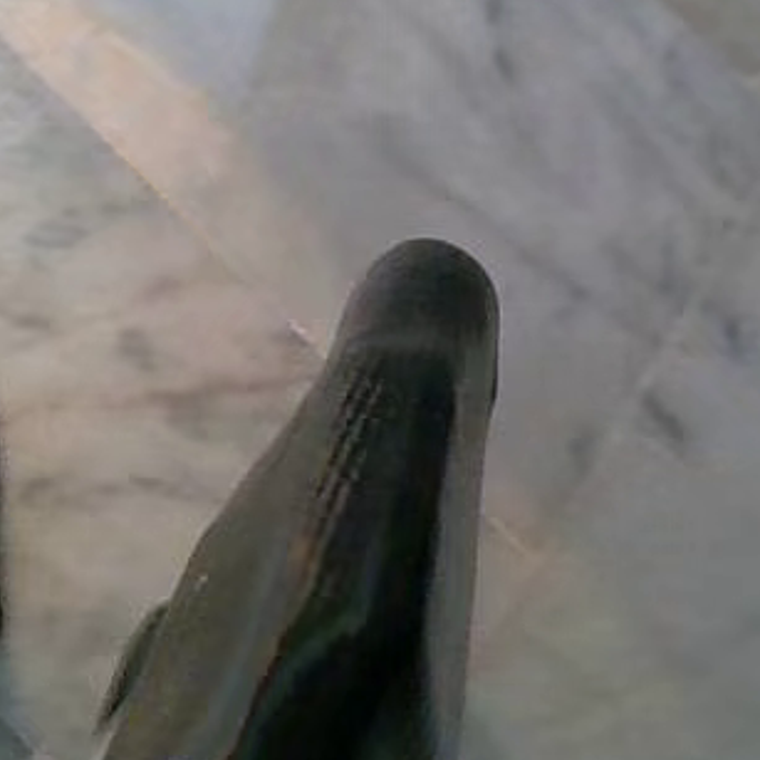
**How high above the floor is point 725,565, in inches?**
0.0

